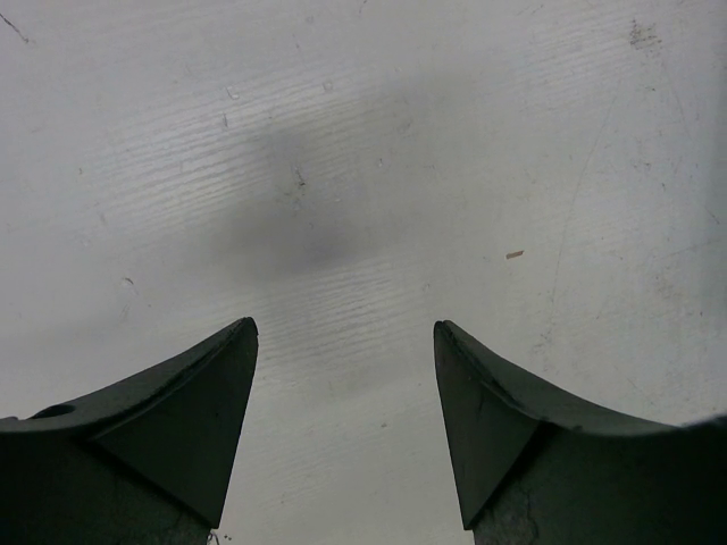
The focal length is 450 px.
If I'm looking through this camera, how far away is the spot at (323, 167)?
I'd estimate 22.0 cm.

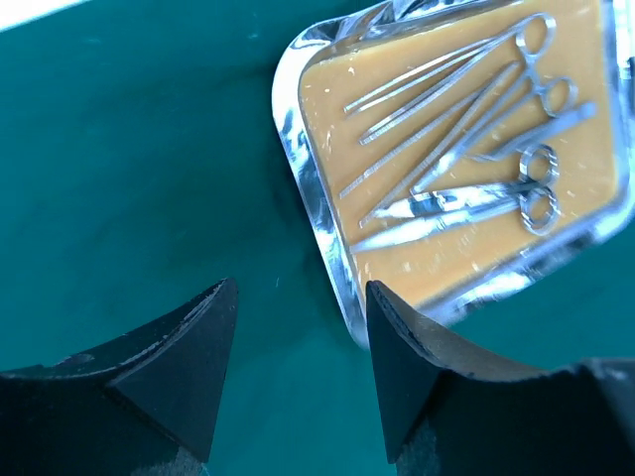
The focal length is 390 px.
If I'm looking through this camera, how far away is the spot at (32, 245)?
I'd estimate 17.1 cm.

